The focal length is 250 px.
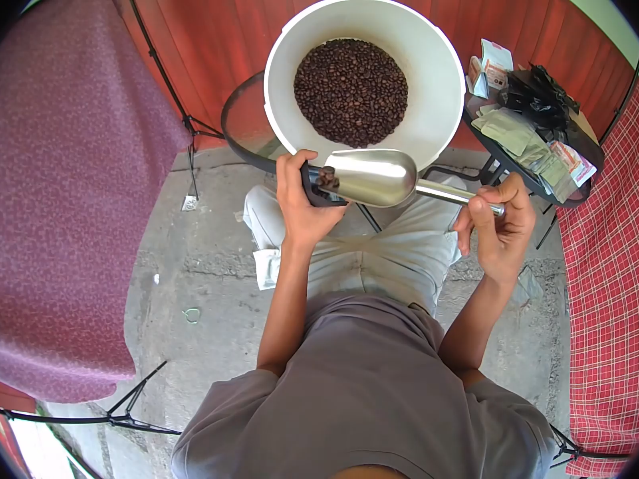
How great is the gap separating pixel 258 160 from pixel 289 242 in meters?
0.225

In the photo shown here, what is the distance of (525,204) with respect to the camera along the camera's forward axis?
153mm

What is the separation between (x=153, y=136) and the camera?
2.811ft

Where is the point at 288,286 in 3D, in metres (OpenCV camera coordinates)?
(-0.044, 0.067, 0.347)

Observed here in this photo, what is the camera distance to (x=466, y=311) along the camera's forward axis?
0.278 meters

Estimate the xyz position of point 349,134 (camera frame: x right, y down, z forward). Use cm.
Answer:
(5.1, -17.8, 38.9)

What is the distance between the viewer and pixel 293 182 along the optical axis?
280 millimetres

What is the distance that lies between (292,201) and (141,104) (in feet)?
3.186

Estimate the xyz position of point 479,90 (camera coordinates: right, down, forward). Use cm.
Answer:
(47.6, -44.6, 51.6)

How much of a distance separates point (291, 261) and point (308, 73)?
331 millimetres

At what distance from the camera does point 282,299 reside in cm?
35.2

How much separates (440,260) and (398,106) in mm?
341

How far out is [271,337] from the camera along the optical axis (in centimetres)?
35.6

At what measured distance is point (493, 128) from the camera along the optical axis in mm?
442

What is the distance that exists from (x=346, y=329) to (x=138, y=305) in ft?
4.073

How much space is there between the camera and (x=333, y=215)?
315mm

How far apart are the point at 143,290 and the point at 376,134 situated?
1340mm

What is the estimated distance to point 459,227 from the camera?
202 millimetres
